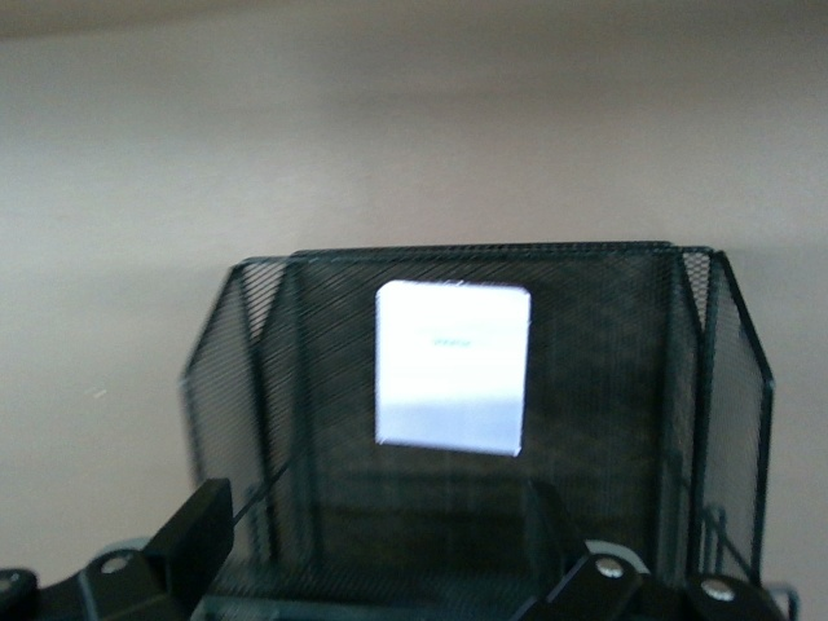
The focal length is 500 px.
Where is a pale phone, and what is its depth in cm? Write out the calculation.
Pixel: (453, 368)
Edge pixels: (443, 449), (455, 282)
Size in pixels = √((455 − 443)² + (449 − 282)²) = 167 px
Actual size ≈ 8.6 cm
Distance from the camera = focal length × actual size / size in pixels = 500 × 8.6 / 167 = 25.7 cm
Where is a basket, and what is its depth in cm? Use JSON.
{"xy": [621, 388], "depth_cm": 32.0}
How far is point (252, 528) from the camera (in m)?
0.287
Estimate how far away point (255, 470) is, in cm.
29.2
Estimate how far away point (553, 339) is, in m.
0.322
